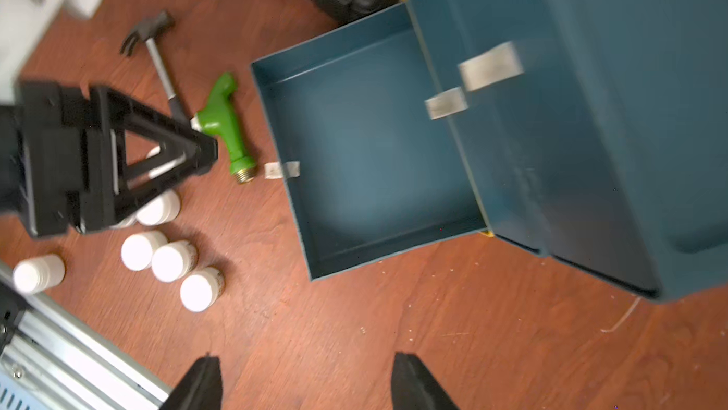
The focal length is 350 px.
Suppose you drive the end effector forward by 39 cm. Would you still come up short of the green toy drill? no
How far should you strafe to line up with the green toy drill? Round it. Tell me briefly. 10 cm left, roughly.
